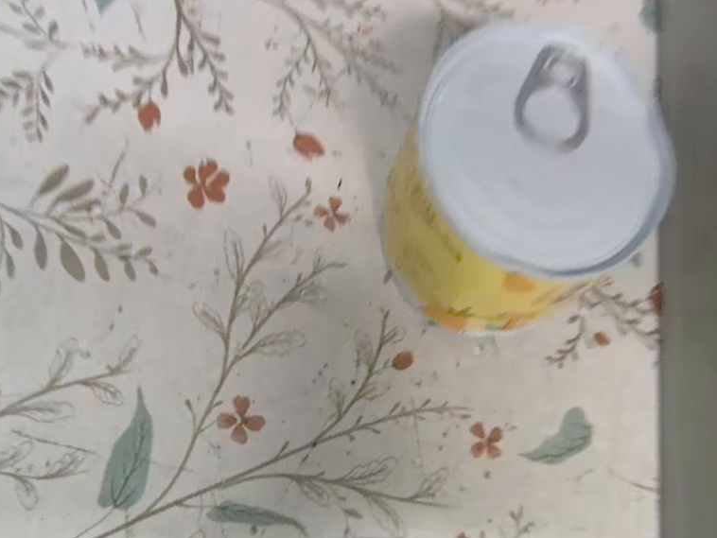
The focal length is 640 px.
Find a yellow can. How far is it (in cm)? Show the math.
Position in the image: (533, 176)
Edges: (436, 67), (588, 280)
Size in pixels = √((588 − 436)² + (280 − 67)²) = 262 px
Physical size ≈ 7.1 cm
Depth = focal length × physical size / size in pixels = 640 × 7.1 / 262 = 17.3 cm
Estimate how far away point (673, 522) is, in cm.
21.7
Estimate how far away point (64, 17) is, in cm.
23.1
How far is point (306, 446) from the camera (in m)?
0.210
